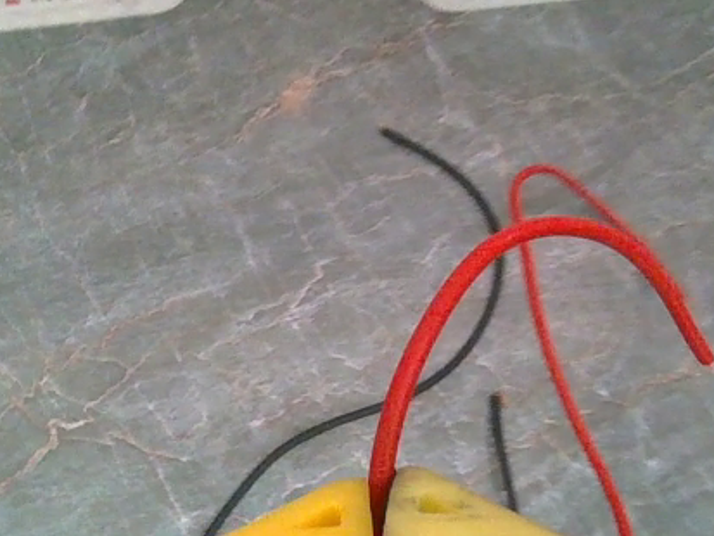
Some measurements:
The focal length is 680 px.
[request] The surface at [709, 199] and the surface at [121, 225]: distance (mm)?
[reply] 240mm.
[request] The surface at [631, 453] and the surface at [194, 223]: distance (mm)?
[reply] 186mm.
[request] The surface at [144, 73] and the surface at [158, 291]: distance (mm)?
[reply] 88mm.
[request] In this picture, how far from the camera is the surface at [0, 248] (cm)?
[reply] 24.5cm.
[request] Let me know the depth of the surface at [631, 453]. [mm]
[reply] 253mm.
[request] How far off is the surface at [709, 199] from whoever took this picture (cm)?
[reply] 28.4cm.
